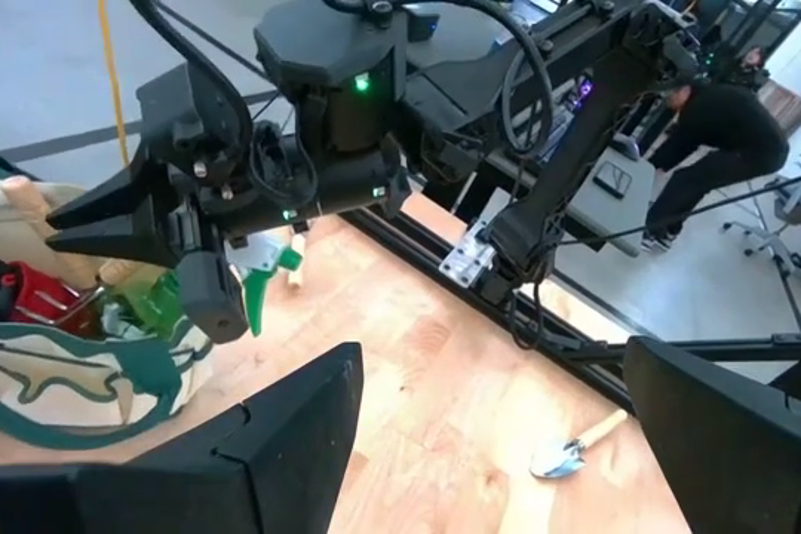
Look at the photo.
Relative to the gripper, how far over to the left or right is the wooden handle near (24, 198), in meters? Close to 0.290 m to the left.
